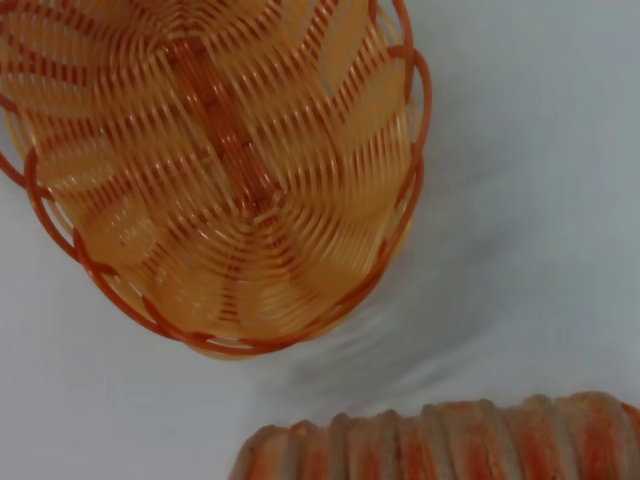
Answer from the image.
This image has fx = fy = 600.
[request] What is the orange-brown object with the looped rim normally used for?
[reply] Holding bread, fruit or small items
[request] does the camera sit more than 17 inches from the basket at (221, 170)
Yes or no?
[reply] No.
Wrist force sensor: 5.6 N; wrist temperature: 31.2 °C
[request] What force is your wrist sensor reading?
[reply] The wrist force sensor reads 5.6 N.
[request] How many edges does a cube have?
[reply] A cube has twelve edges.
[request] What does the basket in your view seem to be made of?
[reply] It seems to be made of shiny woven plastic strands.
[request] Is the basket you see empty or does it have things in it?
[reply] It is empty.
